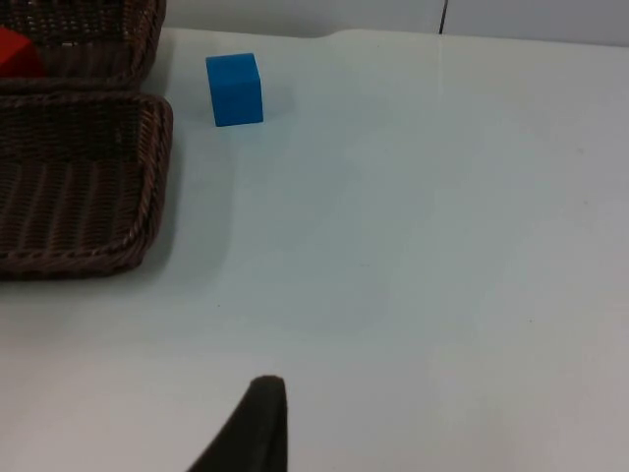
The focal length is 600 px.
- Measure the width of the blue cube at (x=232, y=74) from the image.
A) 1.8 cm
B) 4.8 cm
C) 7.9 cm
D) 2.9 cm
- B)
